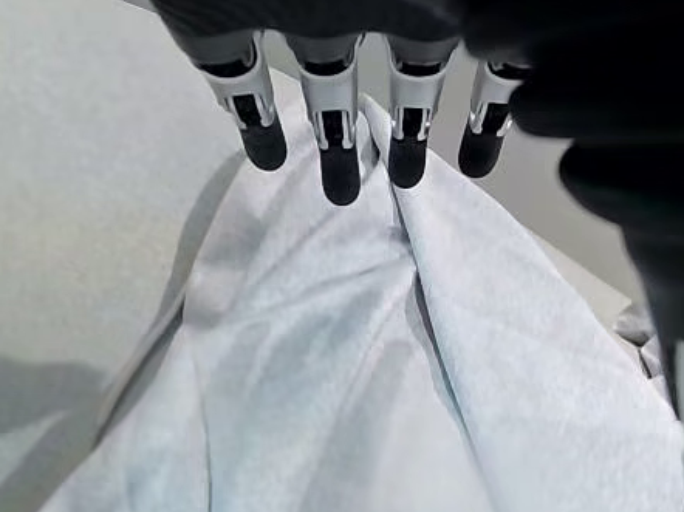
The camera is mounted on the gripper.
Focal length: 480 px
[request] Which is nearest the camera out of the point at (314, 68) and the point at (34, 10)?
[reply] the point at (314, 68)
[request] Say the depth of the point at (525, 447). Use meters.
[reply] 0.206 metres
[request] Estimate the real-world distance between the point at (164, 172) and the point at (525, 447). Use meters.
[reply] 0.207 metres
